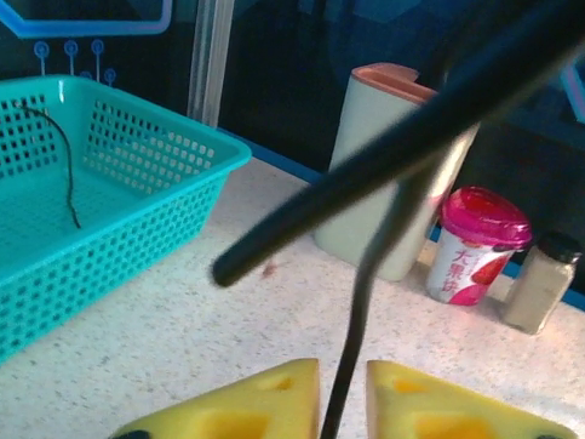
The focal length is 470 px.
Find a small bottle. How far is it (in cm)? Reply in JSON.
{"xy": [546, 274], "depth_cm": 47.4}
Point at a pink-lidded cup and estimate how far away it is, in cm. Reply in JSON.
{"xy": [485, 228], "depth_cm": 46.2}
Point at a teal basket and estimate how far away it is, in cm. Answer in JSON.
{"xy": [150, 170], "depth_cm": 52.7}
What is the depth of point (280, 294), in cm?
46.5
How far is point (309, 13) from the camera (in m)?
0.67
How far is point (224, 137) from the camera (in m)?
0.50
